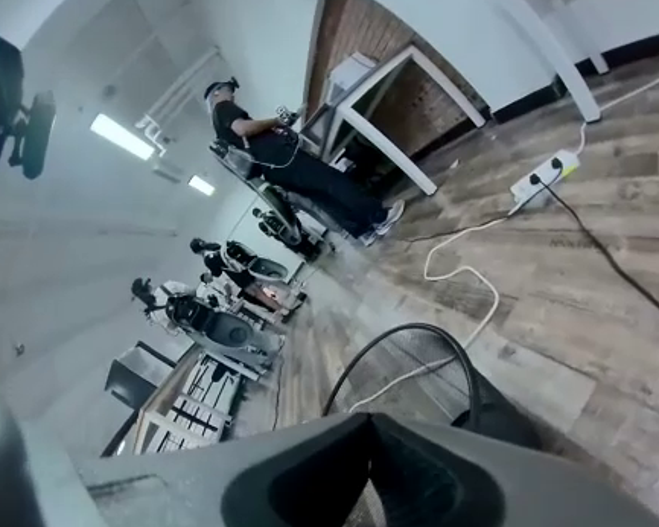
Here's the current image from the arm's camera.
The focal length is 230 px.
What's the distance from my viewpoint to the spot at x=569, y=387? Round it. 8 inches
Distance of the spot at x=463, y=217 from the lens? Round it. 33 inches
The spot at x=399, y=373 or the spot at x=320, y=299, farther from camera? the spot at x=320, y=299
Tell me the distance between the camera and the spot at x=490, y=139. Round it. 43 inches
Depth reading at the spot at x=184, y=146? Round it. 153 inches
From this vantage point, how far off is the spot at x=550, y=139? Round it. 24 inches
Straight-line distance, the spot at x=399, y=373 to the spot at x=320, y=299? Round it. 62 inches
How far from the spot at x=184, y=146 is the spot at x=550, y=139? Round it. 200 inches
